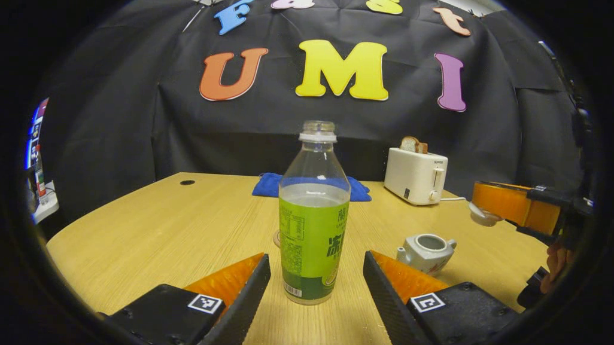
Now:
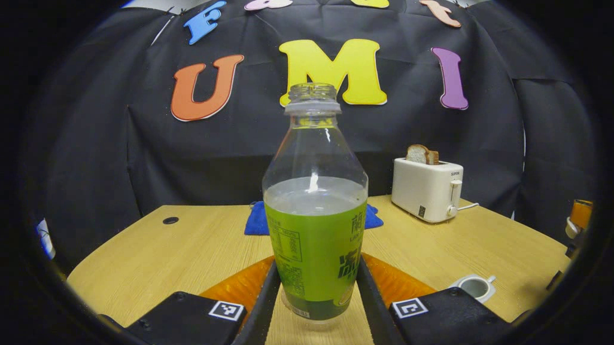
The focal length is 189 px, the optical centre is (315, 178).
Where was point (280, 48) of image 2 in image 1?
[300, 45]
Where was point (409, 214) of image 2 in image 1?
[395, 196]
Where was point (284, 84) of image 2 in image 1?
[301, 76]
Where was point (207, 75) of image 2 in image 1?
[234, 63]
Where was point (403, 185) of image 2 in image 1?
[394, 170]
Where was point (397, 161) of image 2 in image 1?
[391, 150]
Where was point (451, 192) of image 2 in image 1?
[434, 179]
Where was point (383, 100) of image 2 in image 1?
[385, 97]
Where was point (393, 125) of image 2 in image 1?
[392, 119]
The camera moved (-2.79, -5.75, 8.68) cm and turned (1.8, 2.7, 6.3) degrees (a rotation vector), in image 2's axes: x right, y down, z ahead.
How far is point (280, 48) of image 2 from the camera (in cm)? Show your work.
Same point in image 1: (300, 45)
Lens distortion: too large to triangulate
Depth: about 47.7 cm
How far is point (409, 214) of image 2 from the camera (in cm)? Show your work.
Same point in image 1: (395, 196)
Lens distortion: too large to triangulate
Depth: about 44.5 cm
